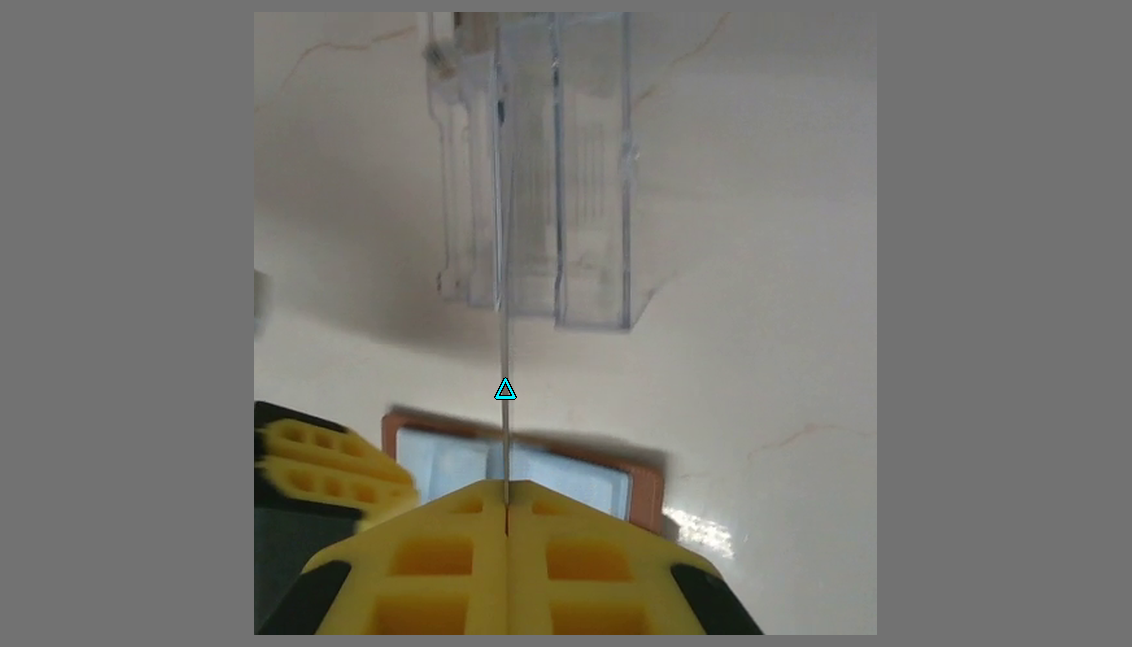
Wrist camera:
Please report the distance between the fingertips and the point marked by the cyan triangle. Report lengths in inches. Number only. 7.1
